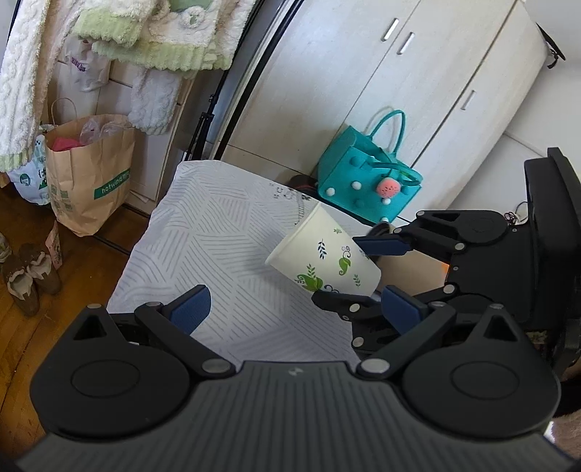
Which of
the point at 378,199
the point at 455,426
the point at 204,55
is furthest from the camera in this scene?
the point at 378,199

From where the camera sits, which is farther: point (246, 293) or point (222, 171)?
point (222, 171)

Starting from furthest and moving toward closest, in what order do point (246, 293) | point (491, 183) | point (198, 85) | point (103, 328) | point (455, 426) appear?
1. point (491, 183)
2. point (198, 85)
3. point (246, 293)
4. point (103, 328)
5. point (455, 426)

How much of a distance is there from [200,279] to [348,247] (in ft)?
0.393

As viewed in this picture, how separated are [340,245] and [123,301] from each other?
16.3cm

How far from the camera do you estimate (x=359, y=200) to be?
0.816 m

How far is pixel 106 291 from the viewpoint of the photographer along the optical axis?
748 mm

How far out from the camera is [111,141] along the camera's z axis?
2.138 ft

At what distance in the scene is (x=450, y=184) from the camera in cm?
107.7

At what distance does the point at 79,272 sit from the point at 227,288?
873mm

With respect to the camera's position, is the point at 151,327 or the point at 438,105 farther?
the point at 438,105

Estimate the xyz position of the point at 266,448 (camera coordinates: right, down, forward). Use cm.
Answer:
(-0.5, 3.7, 3.3)

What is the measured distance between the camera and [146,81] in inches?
24.92

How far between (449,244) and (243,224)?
20.1 centimetres

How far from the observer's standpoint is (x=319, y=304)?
0.630ft

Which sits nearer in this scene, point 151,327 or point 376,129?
point 151,327

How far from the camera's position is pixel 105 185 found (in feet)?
2.276

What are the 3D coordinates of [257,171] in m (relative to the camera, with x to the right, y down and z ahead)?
(-0.126, -0.187, 0.928)

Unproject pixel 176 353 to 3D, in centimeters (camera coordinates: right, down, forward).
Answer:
(-3.1, 3.4, 6.1)

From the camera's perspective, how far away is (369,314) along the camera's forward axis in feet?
0.508

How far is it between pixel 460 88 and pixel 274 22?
70.7cm

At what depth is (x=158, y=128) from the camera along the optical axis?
0.782 meters

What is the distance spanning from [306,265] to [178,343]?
137 mm
